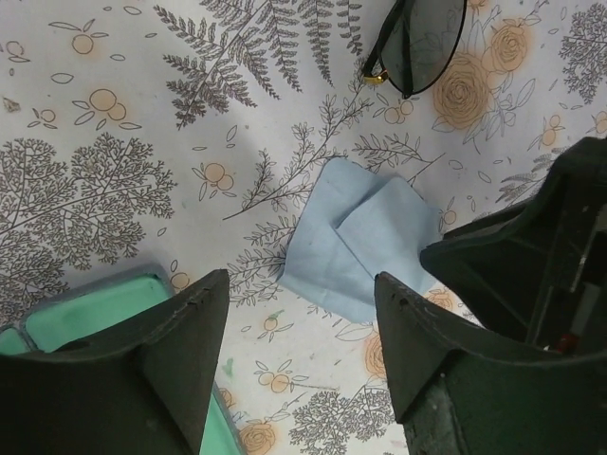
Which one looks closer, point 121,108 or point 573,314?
point 573,314

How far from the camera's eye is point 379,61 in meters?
0.199

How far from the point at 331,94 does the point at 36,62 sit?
5.42 inches

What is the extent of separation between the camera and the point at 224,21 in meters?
0.177

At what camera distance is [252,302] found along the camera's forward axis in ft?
0.701

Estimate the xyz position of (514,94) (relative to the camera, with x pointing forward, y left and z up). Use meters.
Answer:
(0.232, -0.133, 0.087)

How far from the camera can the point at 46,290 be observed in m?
0.182

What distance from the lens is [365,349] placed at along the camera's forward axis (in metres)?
0.243

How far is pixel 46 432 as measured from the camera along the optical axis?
0.163 ft

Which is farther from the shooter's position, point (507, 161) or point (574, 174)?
point (507, 161)

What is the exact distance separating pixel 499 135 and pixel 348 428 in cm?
22.1

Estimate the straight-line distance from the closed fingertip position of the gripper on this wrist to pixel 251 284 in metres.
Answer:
0.069

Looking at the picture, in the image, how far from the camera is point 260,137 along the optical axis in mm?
194

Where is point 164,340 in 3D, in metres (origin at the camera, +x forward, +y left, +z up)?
(0.081, 0.031, -0.024)

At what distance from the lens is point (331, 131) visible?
0.204m

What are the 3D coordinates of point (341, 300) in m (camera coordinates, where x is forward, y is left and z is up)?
(0.230, -0.023, -0.043)

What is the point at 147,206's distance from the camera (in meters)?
0.186

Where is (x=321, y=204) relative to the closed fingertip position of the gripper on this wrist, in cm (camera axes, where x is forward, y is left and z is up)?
(6.3, -1.2, 3.5)

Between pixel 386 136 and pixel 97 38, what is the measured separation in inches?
6.01

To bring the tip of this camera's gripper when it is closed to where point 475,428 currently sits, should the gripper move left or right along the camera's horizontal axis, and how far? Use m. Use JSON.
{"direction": "right", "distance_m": 0.032}

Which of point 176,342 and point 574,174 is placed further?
point 574,174

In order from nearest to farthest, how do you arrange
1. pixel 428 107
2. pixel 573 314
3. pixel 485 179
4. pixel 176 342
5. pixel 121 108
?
1. pixel 176 342
2. pixel 573 314
3. pixel 121 108
4. pixel 428 107
5. pixel 485 179

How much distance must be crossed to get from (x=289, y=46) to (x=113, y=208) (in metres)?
0.120

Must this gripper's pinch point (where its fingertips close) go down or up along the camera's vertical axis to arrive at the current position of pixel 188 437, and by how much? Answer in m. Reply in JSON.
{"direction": "down", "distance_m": 0.036}

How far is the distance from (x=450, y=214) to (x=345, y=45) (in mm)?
122

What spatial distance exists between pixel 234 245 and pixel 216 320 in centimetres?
8.0

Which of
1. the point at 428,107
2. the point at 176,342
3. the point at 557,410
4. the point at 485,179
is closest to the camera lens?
the point at 557,410
